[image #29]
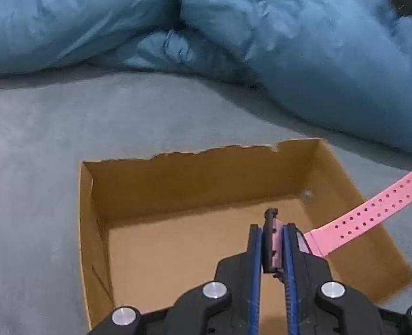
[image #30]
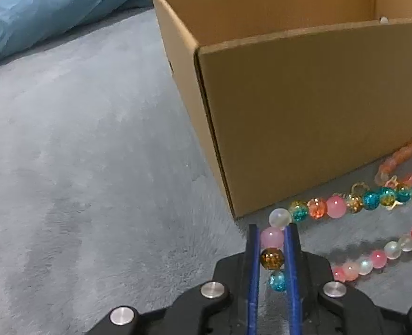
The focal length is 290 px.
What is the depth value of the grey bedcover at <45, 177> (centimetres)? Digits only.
25.5
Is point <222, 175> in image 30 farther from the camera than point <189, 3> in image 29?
no
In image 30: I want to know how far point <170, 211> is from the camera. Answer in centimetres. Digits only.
19.8
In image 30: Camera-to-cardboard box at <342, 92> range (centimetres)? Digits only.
13.0
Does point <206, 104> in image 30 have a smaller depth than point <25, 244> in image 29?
yes
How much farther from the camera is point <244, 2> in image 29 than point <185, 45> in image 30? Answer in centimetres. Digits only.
34.4
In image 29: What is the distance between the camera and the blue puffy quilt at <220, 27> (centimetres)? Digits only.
50.1
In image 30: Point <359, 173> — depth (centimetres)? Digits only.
18.3
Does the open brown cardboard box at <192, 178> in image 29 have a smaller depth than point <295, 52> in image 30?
no
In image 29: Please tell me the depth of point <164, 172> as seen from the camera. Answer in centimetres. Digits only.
34.0
